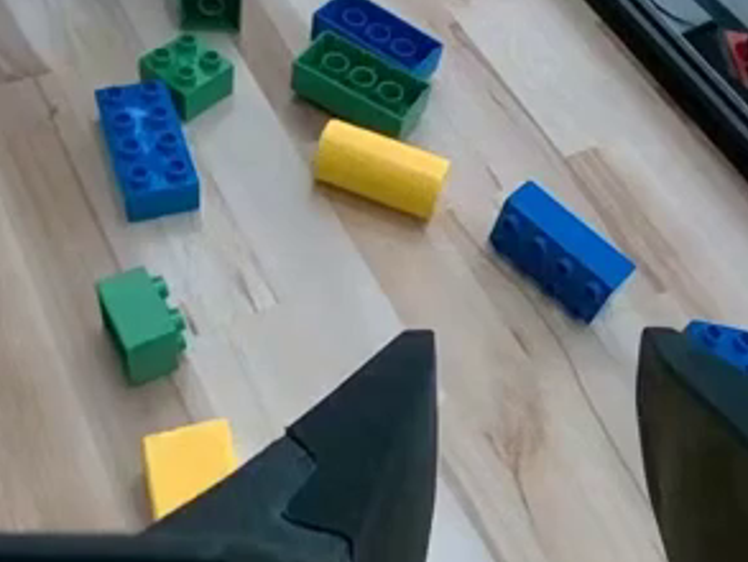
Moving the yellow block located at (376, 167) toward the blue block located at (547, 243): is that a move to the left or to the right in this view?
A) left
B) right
B
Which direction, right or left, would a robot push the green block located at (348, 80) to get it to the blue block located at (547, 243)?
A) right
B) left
A
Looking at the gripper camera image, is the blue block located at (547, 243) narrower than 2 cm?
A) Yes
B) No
B
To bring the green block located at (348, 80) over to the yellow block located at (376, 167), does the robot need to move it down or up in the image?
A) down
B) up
A
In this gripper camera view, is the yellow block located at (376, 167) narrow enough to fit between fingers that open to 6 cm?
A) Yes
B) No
A
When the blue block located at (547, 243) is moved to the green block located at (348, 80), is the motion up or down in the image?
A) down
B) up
B
